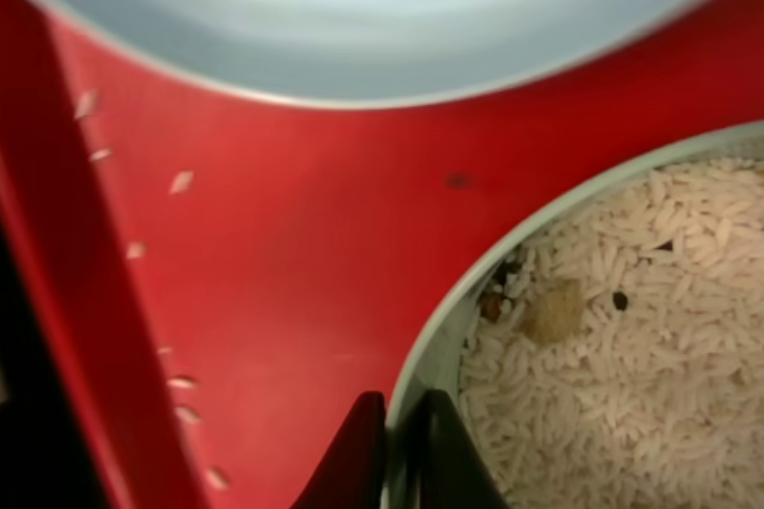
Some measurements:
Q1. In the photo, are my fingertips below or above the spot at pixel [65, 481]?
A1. In the photo, the fingertips are above the spot at pixel [65, 481].

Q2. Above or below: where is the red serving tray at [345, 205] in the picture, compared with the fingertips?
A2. The red serving tray at [345, 205] appears above the fingertips in the picture.

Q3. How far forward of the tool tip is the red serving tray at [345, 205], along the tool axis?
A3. 0.039 metres in the pointing direction.

